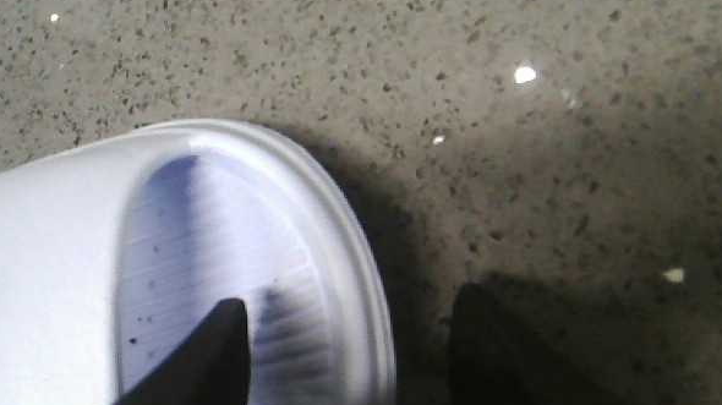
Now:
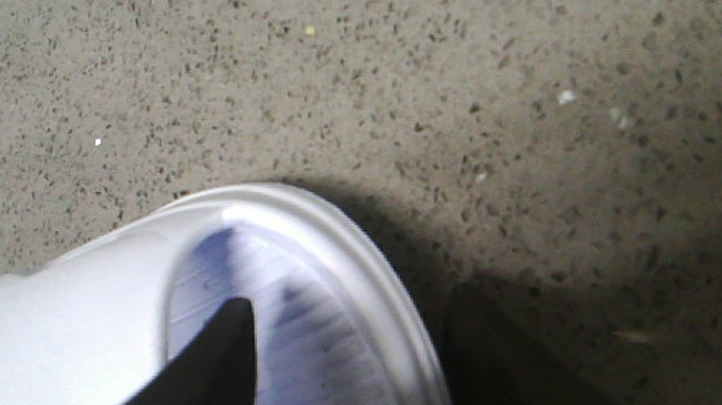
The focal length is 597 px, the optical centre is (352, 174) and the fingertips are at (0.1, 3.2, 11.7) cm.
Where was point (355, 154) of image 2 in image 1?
[323, 106]
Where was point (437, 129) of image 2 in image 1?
[404, 91]
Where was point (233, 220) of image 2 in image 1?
[200, 147]
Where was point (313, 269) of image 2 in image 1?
[276, 204]
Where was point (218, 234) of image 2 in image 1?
[182, 160]
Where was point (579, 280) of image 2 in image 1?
[515, 240]
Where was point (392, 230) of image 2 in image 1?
[349, 180]
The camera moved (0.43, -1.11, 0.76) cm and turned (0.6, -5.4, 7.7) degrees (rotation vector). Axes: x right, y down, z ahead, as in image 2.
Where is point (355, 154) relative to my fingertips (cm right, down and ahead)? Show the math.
In image 1: (323, 106)
Lens distortion: small
Without the rotation = (323, 106) rotated by (-0.6, 5.4, -7.7) degrees = (371, 113)
Disparity in y = 113 − 154 = -41 px
Pixels from centre = 113 − 174 = -61 px
Depth = (focal length × move down − pixels from centre × move ahead) / disparity = (597 × (-1.11) − (-61) × 0.76) / (-41) = (-662.67 − (-46.36)) / (-41) = -616.31 / (-41) = 15.0 cm
Right of the camera = (x − centre x) × depth / focal length = (355 − 352) × 15.0 / 597 = 0.1 cm
Down from the camera = (y − centre y) × depth / focal length = (154 − 174) × 15.0 / 597 = -0.5 cm
Offset = (right, down, depth) − fingertips = (0.1, -0.5, 15.0) − (0.1, 3.2, 11.7) = (0.0, -3.7, 3.3) cm
Between the fingers? no
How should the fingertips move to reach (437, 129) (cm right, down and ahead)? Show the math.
In image 1: (404, 91)
Lens distortion: small
Without the rotation = (404, 91) rotated by (-0.6, 5.4, -7.7) degrees = (450, 86)
Disparity in y = 86 − 129 = -43 px
Pixels from centre = 86 − 174 = -88 px
Depth = (focal length × move down − pixels from centre × move ahead) / disparity = (597 × (-1.11) − (-88) × 0.76) / (-43) = (-662.67 − (-66.88)) / (-43) = -595.79 / (-43) = 13.9 cm
Right of the camera = (x − centre x) × depth / focal length = (437 − 352) × 13.9 / 597 = 2.0 cm
Down from the camera = (y − centre y) × depth / focal length = (129 − 174) × 13.9 / 597 = -1.0 cm
Offset = (right, down, depth) − fingertips = (2.0, -1.0, 13.9) − (0.1, 3.2, 11.7) = (1.9, -4.2, 2.2) cm
Between the fingers? no
